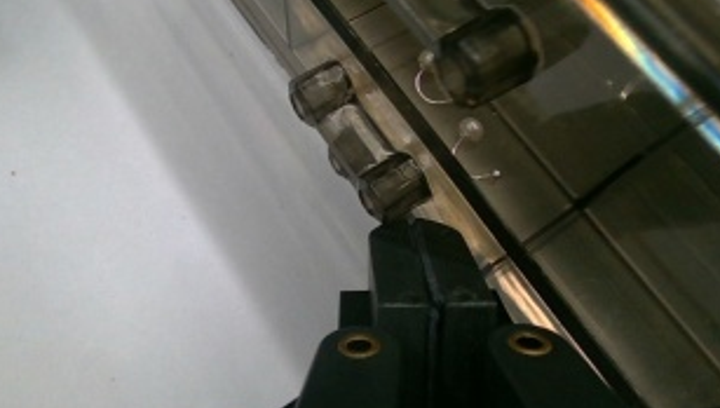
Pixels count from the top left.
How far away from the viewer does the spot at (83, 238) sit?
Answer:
~14.7 cm
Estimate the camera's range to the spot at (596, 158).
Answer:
~7.1 cm
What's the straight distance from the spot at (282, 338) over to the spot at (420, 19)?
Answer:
~9.6 cm
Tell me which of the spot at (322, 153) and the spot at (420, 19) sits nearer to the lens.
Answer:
the spot at (420, 19)
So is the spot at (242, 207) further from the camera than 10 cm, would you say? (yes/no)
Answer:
yes
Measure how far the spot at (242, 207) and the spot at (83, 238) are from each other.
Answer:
~4.6 cm
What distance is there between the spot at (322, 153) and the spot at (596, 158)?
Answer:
~9.9 cm
